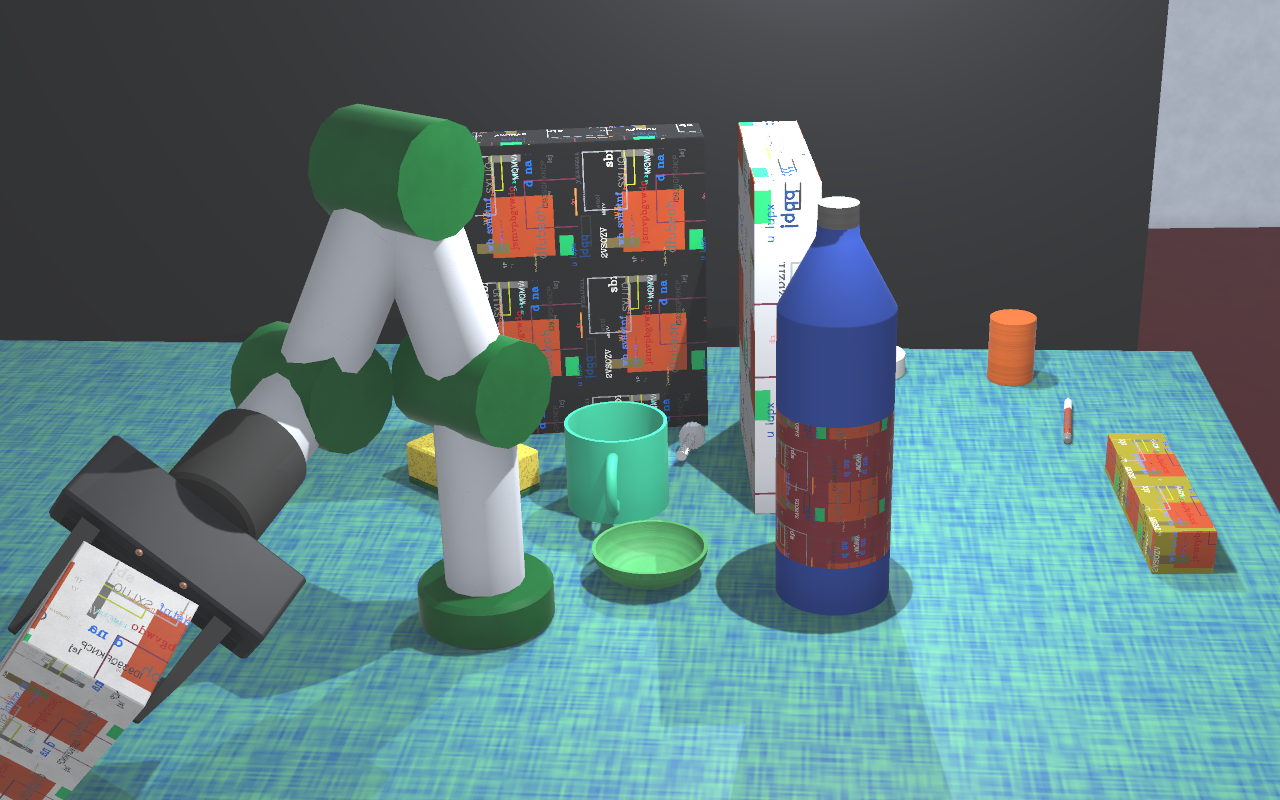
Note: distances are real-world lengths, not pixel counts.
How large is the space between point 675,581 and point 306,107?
1040mm

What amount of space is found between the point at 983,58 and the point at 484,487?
1.04 metres

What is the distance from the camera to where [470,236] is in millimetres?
2158

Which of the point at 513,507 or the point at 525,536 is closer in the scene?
the point at 513,507

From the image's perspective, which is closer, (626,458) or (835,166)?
(626,458)

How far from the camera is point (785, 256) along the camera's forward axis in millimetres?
1364

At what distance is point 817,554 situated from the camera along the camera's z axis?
1275 millimetres

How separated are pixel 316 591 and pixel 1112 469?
684mm

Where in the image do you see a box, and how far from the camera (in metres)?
(601, 262), 1.559 metres

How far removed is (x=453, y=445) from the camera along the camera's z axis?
1219 millimetres

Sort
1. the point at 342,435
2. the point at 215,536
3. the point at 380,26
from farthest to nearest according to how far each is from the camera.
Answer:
the point at 380,26 → the point at 342,435 → the point at 215,536

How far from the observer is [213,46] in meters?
2.10

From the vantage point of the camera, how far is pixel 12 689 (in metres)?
0.94

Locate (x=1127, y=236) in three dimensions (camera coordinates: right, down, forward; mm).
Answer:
(593, -199, 2075)

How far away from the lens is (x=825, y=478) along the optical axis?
4.098 feet

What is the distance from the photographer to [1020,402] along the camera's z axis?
5.444 ft

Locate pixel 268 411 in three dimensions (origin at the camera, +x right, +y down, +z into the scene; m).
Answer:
(-0.251, 0.008, 1.151)

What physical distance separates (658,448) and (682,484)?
0.09 meters
